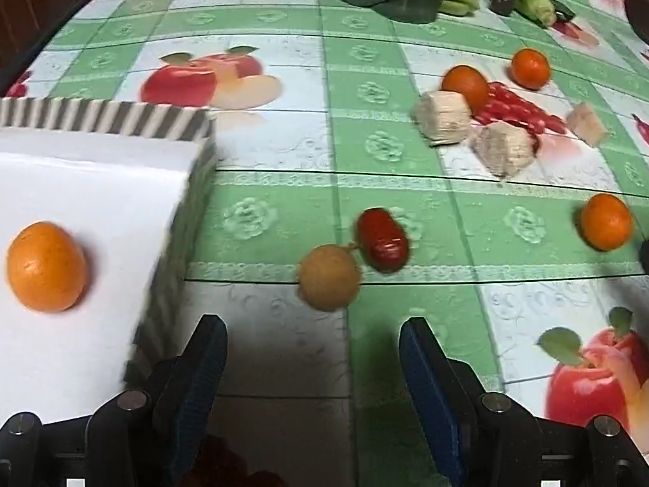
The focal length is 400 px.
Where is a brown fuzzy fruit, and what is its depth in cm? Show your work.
Pixel: (328, 272)
Edge pixels: (329, 244), (329, 311)
Span in pixels = 311 - 244 = 67 px
Actual span ≈ 2.4 cm
Depth = focal length * actual span / span in pixels = 400 * 2.4 / 67 = 14.3 cm
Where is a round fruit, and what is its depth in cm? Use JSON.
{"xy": [47, 272], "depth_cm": 11.7}
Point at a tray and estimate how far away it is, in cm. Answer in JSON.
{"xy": [36, 170], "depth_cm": 16.9}
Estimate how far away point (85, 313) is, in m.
0.132
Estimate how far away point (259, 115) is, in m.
0.211
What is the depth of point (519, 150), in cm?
17.9
